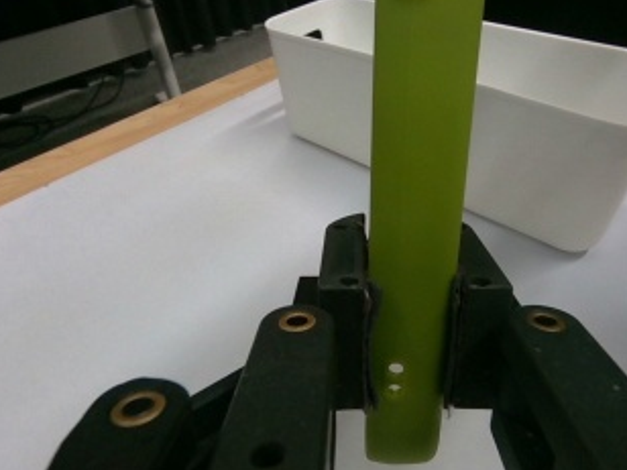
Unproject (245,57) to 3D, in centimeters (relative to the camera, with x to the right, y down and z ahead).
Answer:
(-33.2, -87.8, 223.8)

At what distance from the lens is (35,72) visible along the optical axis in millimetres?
1519

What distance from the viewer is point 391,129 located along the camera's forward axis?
0.072m

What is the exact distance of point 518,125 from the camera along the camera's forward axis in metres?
0.233

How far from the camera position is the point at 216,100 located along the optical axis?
50.0 cm

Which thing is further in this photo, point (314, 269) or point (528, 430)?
point (314, 269)

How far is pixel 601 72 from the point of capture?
27.2cm

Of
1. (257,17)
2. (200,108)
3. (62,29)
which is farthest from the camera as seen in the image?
(257,17)

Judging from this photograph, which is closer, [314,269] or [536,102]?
[536,102]

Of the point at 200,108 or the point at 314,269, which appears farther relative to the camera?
the point at 200,108

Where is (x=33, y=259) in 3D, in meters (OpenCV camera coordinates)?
(-0.185, 0.016, 0.310)

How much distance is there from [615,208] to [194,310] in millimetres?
248

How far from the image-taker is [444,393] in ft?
0.284

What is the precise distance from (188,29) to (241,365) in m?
2.373

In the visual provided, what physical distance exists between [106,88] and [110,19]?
1.717 feet

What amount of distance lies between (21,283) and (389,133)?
11.78 inches

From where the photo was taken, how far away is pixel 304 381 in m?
0.059

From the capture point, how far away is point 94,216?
0.339 metres

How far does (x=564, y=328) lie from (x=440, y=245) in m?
0.024

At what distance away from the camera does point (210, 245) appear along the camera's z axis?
0.303m

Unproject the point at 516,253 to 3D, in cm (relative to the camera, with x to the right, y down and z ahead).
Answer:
(12.8, 1.2, 26.8)

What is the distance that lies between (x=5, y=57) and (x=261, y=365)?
175.7cm

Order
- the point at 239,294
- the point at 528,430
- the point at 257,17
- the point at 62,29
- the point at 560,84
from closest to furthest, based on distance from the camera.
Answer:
1. the point at 528,430
2. the point at 239,294
3. the point at 560,84
4. the point at 62,29
5. the point at 257,17
